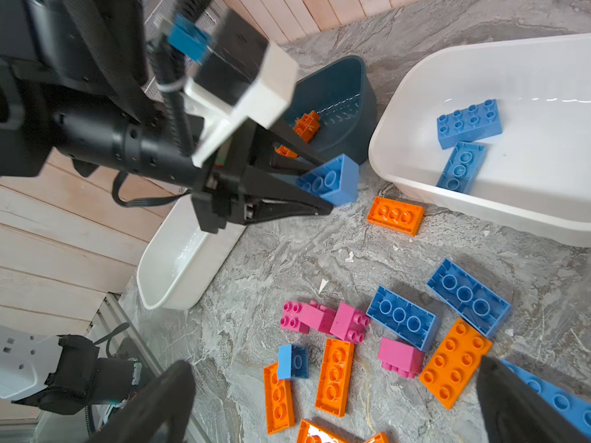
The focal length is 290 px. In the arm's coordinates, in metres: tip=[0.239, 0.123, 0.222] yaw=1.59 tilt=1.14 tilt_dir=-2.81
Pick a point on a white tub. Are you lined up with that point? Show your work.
White tub: at (568, 232)
Where the gripper would land if lowered straight down: (469, 395)
Error right in the picture ≈ 0.102 m
Error up in the picture ≈ 0.093 m
Picture right, in the arm's axes = (cos(yaw), sin(yaw)) = (cos(1.59), sin(1.59)) = (-0.019, 1.000)
Picture up, in the arm's axes = (-sin(yaw), cos(yaw)) = (-1.000, -0.019)
Move = error right * picture right + error up * picture up = 0.102 * (-0.019, 1.000) + 0.093 * (-1.000, -0.019) = (-0.095, 0.100) m
Target = tip + move = (0.239, 0.123) + (-0.095, 0.100) = (0.144, 0.223) m
Distance to move = sqrt((-0.095)^2 + 0.100^2) = 0.138 m
Lined up (within 0.02 m)? 0.138 >= 0.02, so no
